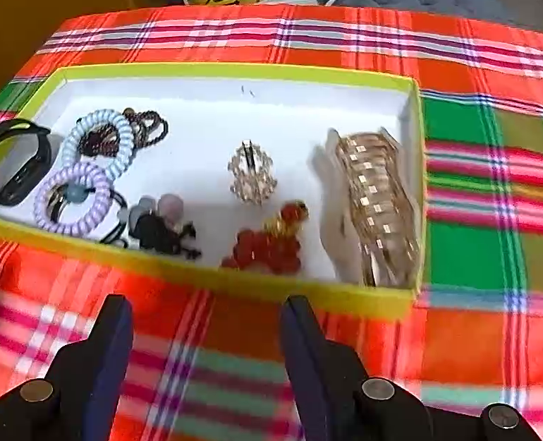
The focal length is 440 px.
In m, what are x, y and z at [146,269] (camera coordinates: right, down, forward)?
(-0.065, 0.026, 0.218)

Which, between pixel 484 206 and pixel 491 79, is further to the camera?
pixel 491 79

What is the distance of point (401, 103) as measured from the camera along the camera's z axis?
274 millimetres

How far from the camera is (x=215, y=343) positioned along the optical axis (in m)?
0.206

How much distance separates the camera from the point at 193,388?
0.193 metres

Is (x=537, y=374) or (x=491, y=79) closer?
(x=537, y=374)

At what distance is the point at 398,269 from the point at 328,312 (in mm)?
47

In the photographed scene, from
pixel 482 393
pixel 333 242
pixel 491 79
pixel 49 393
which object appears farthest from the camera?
pixel 491 79

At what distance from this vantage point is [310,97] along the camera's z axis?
287mm

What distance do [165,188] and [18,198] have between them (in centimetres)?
10.8

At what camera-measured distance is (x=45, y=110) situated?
0.996 feet

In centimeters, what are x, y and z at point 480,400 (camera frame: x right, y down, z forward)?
(10.2, 8.5, 17.7)

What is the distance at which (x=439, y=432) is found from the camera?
74 millimetres

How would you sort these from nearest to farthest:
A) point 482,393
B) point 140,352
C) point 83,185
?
1. point 482,393
2. point 140,352
3. point 83,185

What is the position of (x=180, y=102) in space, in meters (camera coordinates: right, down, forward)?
(-0.066, -0.087, 0.309)

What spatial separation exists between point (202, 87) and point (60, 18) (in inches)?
23.20

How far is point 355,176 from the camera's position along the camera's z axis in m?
0.201

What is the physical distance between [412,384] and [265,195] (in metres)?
0.134

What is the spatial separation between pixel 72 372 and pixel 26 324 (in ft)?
0.554

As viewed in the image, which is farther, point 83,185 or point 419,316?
point 83,185

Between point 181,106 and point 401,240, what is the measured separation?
19.8 cm

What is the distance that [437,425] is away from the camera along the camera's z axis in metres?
0.076

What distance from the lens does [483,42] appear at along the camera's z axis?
0.334 meters
